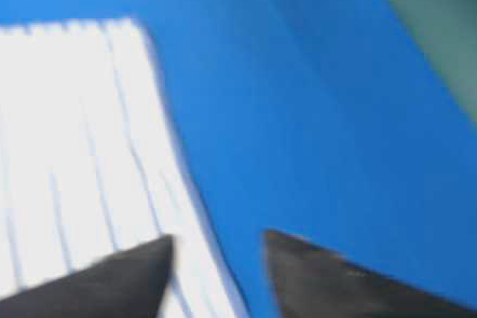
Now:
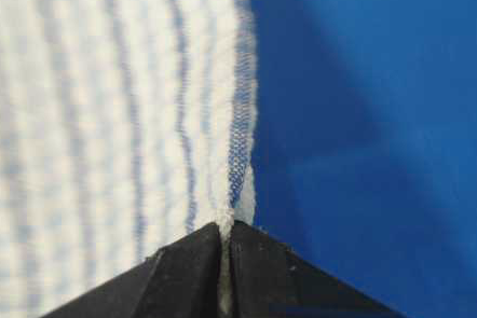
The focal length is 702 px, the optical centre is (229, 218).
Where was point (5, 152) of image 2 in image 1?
out of view
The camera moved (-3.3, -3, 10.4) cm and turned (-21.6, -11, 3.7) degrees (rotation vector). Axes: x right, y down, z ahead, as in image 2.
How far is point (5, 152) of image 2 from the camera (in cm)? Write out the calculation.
In image 1: out of view, so can't triangulate
Depth by eye ≈ 24.3 cm
